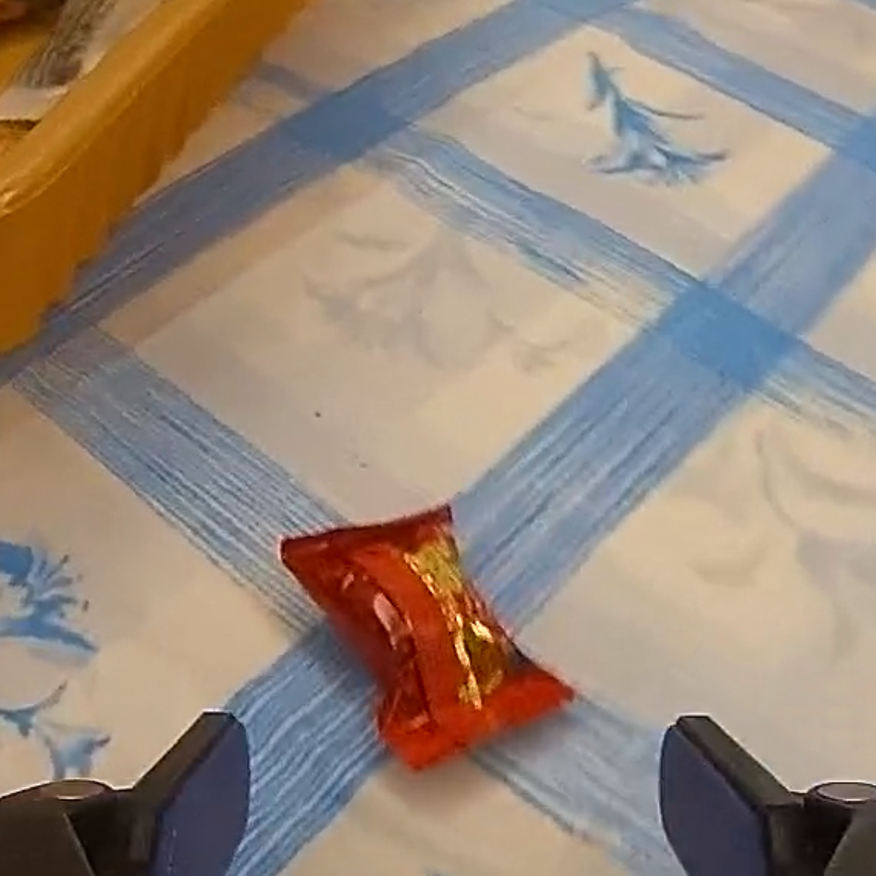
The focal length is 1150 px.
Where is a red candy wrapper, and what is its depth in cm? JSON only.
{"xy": [398, 597], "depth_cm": 18.8}
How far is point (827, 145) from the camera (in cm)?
32.1
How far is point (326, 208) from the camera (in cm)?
28.2
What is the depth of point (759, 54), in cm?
35.3
